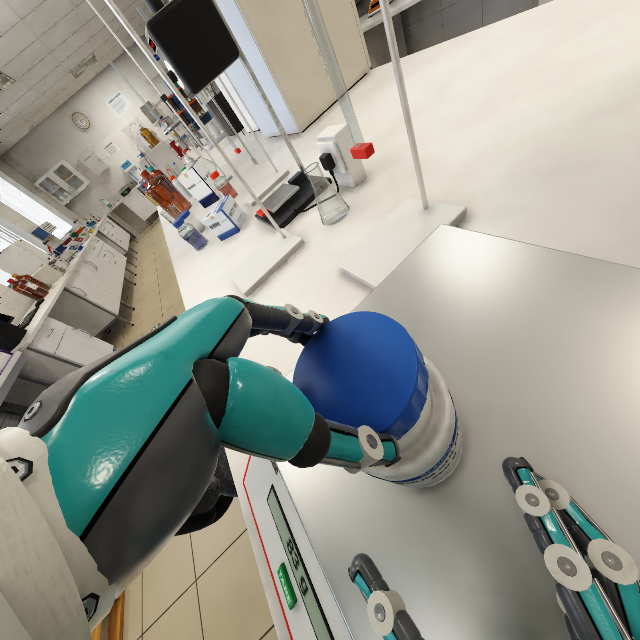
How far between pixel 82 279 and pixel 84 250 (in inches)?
37.24

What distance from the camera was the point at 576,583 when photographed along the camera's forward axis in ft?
0.24

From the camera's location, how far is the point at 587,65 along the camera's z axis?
52.3 centimetres

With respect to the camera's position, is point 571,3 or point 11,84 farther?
point 11,84

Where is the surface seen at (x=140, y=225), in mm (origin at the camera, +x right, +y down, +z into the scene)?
(-5082, -2676, 7012)

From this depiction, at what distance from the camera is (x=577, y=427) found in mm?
153

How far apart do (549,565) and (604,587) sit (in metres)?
0.02

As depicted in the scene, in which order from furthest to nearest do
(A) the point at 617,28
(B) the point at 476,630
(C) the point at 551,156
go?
1. (A) the point at 617,28
2. (C) the point at 551,156
3. (B) the point at 476,630

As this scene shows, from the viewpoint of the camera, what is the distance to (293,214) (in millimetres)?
790

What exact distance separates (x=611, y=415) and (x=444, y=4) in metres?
3.84

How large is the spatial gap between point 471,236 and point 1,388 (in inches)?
104.28

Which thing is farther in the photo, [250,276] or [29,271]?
[29,271]

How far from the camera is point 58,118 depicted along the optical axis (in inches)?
213.21

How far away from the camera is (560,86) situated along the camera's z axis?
0.53 meters

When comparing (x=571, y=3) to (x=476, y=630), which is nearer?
(x=476, y=630)

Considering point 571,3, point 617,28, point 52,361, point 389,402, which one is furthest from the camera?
point 52,361

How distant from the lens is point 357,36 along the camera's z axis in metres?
1.24

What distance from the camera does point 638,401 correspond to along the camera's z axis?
147 millimetres

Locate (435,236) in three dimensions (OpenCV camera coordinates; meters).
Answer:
(0.138, -0.100, 0.295)

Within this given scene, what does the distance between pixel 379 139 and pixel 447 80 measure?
0.29m

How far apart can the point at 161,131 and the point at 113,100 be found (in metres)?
0.97

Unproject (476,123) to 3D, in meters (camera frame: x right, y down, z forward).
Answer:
(0.381, -0.478, 0.602)

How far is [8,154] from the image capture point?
5.30m
